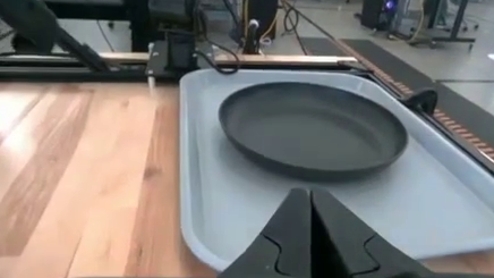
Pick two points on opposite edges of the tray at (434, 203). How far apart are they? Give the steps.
Physical size ≈ 33.1 cm
Edge pixels: (180, 172), (466, 155)
Apparent size = √((466 - 180)² + (172 - 155)²) = 287 px
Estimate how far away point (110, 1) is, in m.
1.13
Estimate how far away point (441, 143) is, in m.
0.46
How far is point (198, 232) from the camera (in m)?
0.32
